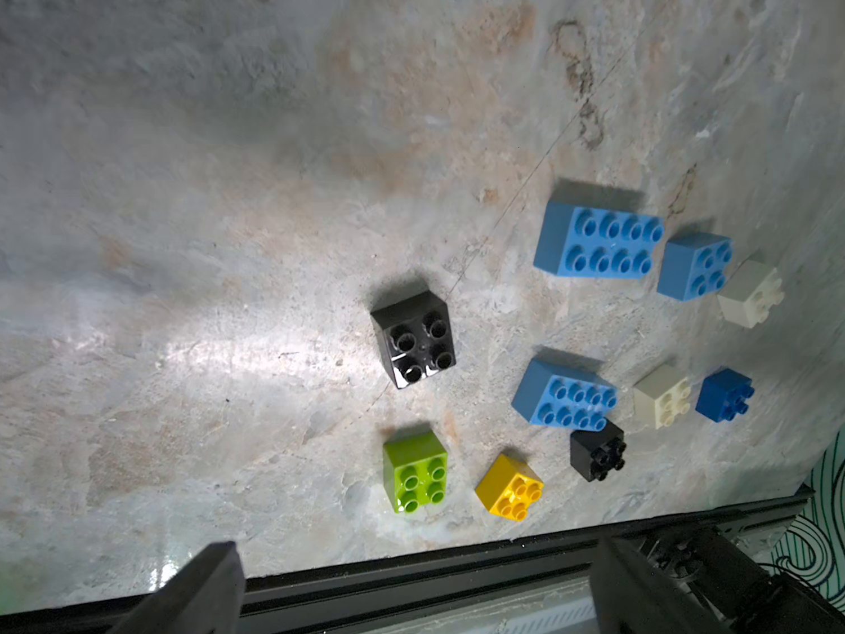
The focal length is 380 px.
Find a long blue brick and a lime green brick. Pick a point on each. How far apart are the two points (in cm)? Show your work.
Long blue brick: pixel (562, 398), depth: about 22.2 cm
Lime green brick: pixel (416, 456), depth: about 20.4 cm
Gap in the image plane: about 9.0 cm
Depth gap = 22.2 - 20.4 = 1.8 cm
Distance = sqrt(gap in the image plane^2 + depth gap^2) = sqrt(9.0^2 + 1.8^2) = 9.2 cm
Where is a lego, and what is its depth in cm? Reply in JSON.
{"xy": [592, 243], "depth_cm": 19.0}
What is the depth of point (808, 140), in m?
0.256
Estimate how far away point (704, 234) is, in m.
0.243
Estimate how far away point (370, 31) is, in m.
0.136
